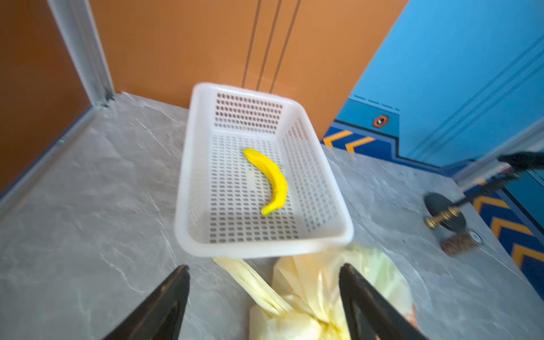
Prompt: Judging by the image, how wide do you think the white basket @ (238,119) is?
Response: ~26.4 centimeters.

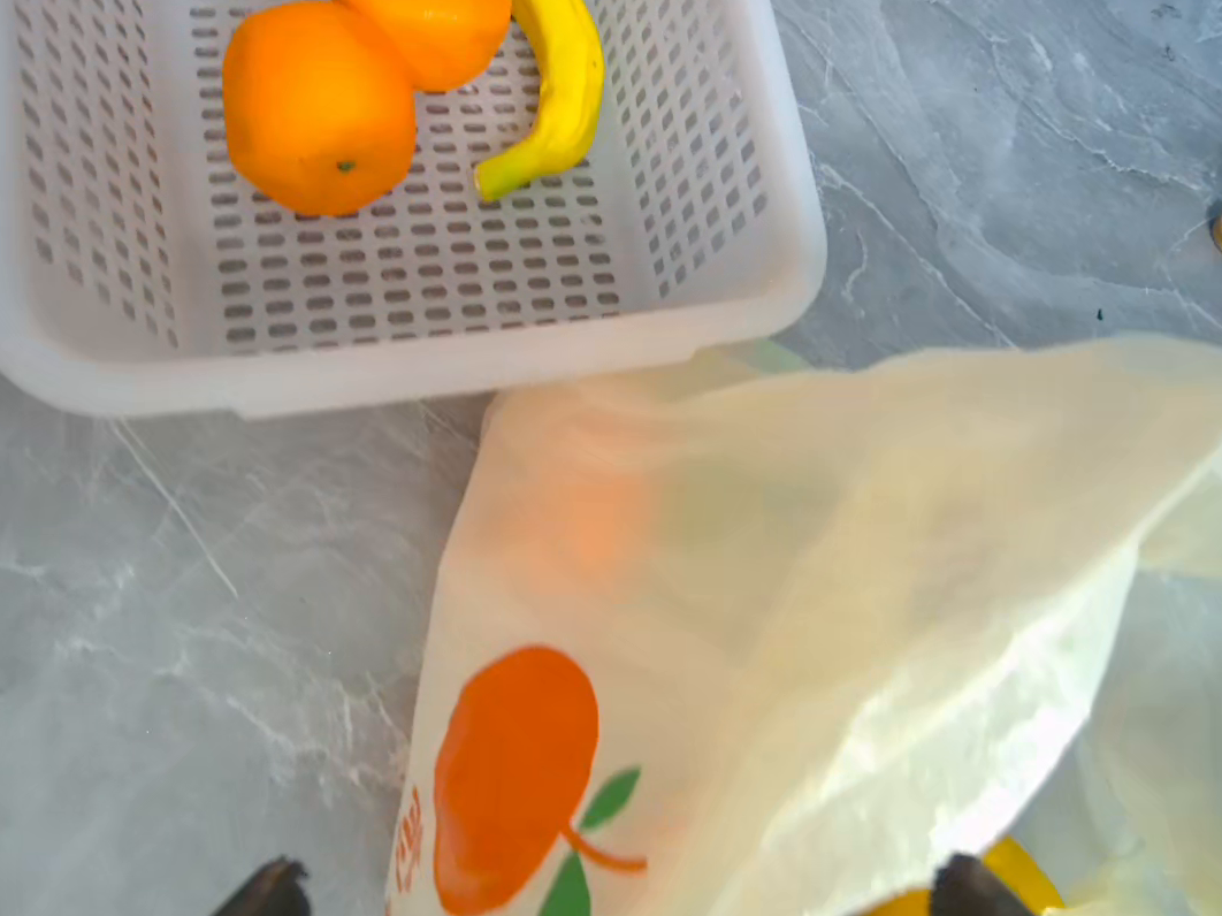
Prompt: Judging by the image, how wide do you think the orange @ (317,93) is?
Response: ~6.8 centimeters.

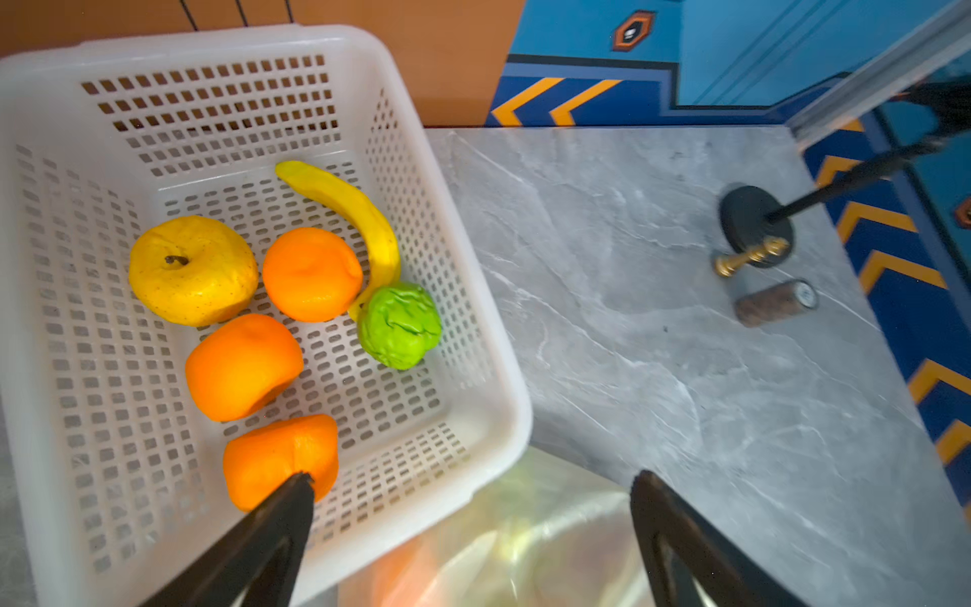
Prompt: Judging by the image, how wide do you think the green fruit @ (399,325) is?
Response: ~6.5 centimeters.

